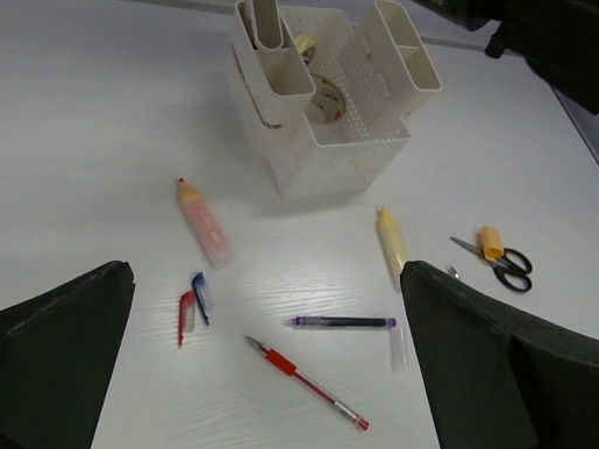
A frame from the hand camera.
Find the real distance, not the image one, between pixel (x=371, y=156) and pixel (x=408, y=70). [millimetres] Answer in a sentence.
Answer: As the crow flies, pixel (x=371, y=156) to pixel (x=408, y=70) is 121 mm.
does pixel (x=8, y=292) sit closer to the lens than pixel (x=485, y=250) does
Answer: yes
Which is farther from the spot the photo was taken from, pixel (x=325, y=356) or pixel (x=206, y=435)? Answer in a sentence.
Answer: Between pixel (x=206, y=435) and pixel (x=325, y=356), the one that lies farther from the camera is pixel (x=325, y=356).
Does pixel (x=56, y=403) or pixel (x=408, y=70) sit farther from the camera? Answer in a sentence.
Answer: Between pixel (x=408, y=70) and pixel (x=56, y=403), the one that lies farther from the camera is pixel (x=408, y=70).
